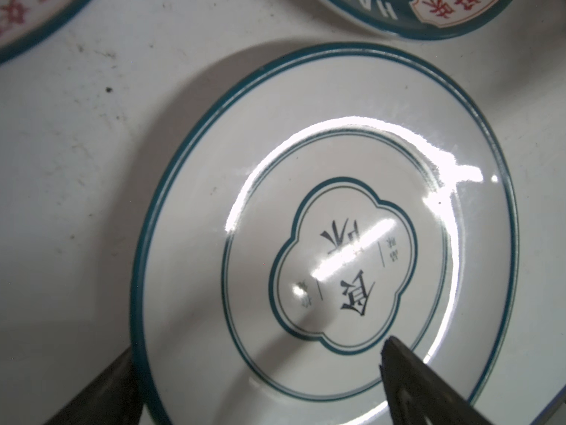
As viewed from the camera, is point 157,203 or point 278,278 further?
point 278,278

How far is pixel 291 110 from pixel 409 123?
0.059 m

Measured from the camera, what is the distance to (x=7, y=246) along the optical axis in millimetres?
77

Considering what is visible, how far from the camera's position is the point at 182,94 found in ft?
0.293

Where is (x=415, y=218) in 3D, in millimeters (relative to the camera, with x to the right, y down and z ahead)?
(66, 2, 131)

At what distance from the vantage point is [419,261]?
0.443 ft

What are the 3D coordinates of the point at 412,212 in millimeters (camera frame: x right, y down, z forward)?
(64, 0, 130)

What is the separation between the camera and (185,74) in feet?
0.292

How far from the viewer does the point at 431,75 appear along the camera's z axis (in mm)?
111

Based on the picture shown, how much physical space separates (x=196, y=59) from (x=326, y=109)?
53 millimetres

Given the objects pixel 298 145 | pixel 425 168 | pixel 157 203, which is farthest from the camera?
pixel 425 168

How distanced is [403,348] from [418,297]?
57 mm

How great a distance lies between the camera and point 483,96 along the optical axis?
0.474 ft

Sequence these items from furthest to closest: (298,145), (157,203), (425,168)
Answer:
(425,168) > (298,145) > (157,203)

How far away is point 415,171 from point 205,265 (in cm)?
10.7

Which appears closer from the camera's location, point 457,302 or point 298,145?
point 298,145

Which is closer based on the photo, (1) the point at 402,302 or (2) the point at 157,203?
(2) the point at 157,203

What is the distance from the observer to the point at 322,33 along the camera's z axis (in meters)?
0.106

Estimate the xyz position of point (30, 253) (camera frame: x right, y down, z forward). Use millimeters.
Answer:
(-85, 13, 79)

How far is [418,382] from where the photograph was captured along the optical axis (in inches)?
3.03

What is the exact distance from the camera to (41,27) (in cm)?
6.2

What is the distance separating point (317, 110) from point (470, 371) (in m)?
0.159

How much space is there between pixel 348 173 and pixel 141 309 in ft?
0.314
